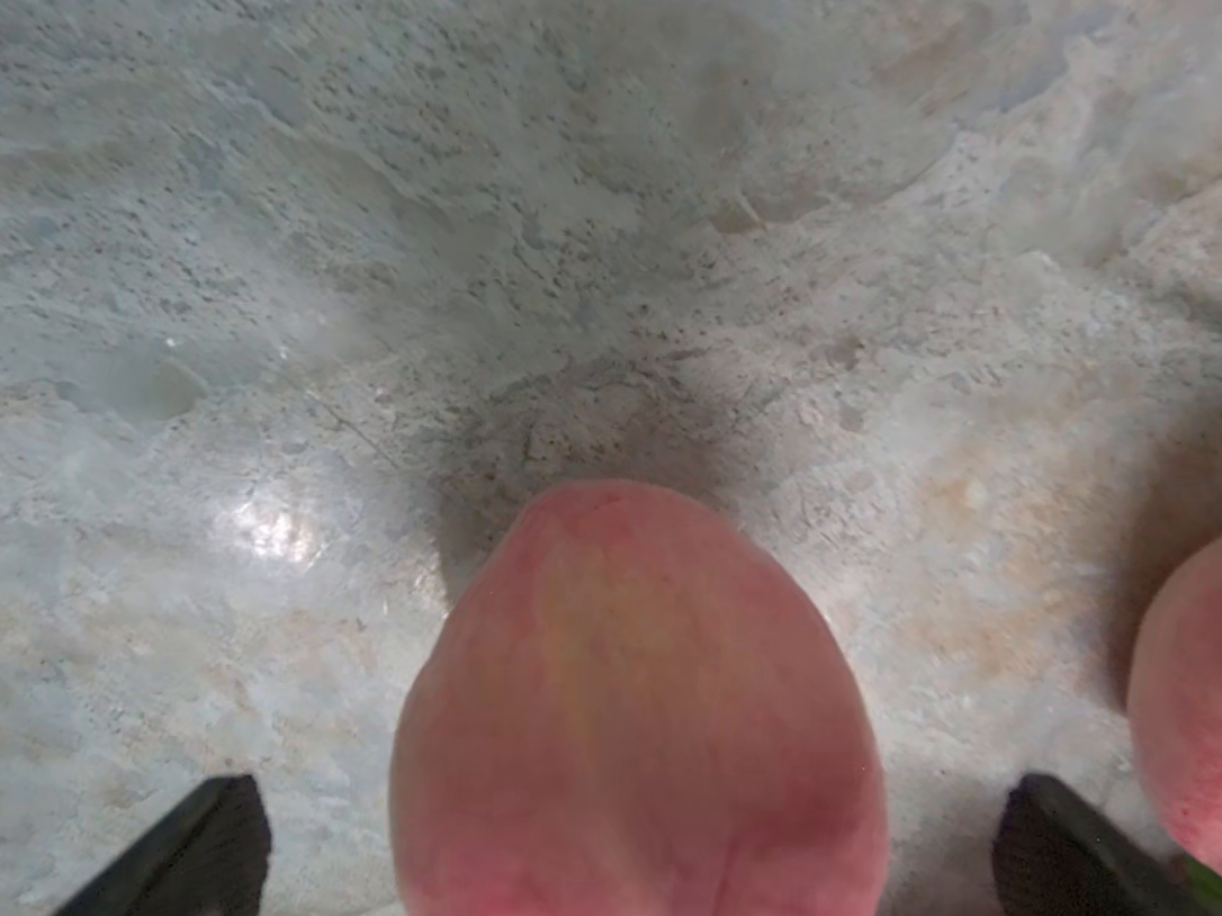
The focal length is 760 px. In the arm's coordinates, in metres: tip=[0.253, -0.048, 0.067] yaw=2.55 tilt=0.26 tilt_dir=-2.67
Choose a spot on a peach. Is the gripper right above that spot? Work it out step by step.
Peach: at (632, 770)
Where the gripper would land: (624, 808)
Offset right in the image ≈ 0.001 m
Offset up in the image ≈ 0.006 m
Image right, in the arm's axes = (cos(yaw), sin(yaw)) = (cos(2.55), sin(2.55)) = (-0.830, 0.558)
Image up, in the arm's axes = (-sin(yaw), cos(yaw)) = (-0.558, -0.830)
Move = offset right × image right + offset up × image up = 0.001 × (-0.830, 0.558) + 0.006 × (-0.558, -0.830) = (-0.004, -0.004) m
New position = tip + move = (0.253, -0.048) + (-0.004, -0.004) = (0.249, -0.052) m
Distance to move = √((-0.004)² + (-0.004)²) = 0.006 m
Lined up (within 0.02 m)? 0.006 < 0.02, so yes
